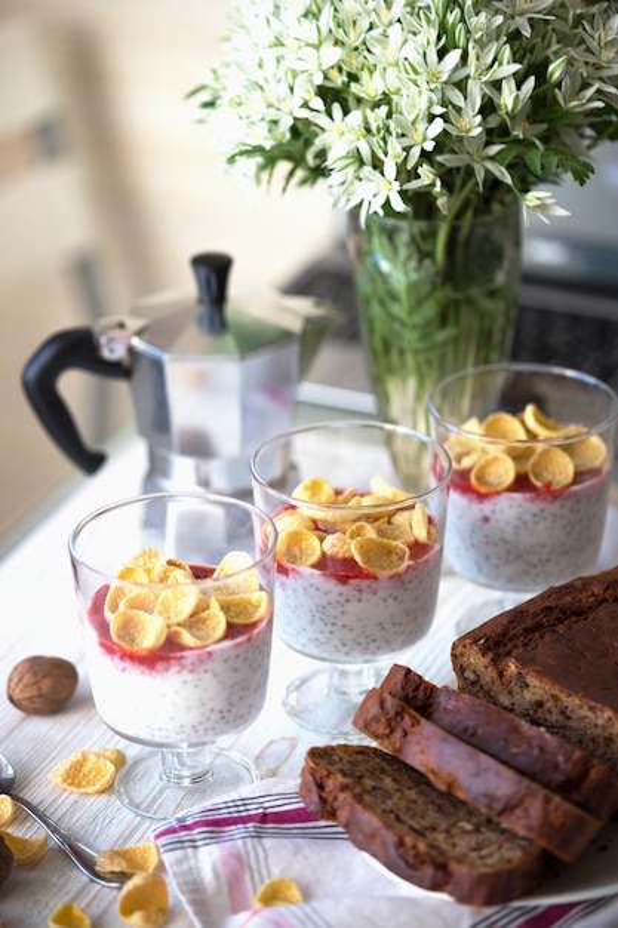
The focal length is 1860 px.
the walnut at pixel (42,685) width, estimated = 3.2 cm.
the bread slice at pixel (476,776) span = 10.3 cm.
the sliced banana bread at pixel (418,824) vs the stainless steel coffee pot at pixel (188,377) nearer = The sliced banana bread.
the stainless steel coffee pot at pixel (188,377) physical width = 14.6 cm.
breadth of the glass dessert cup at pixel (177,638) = 7.6 cm.
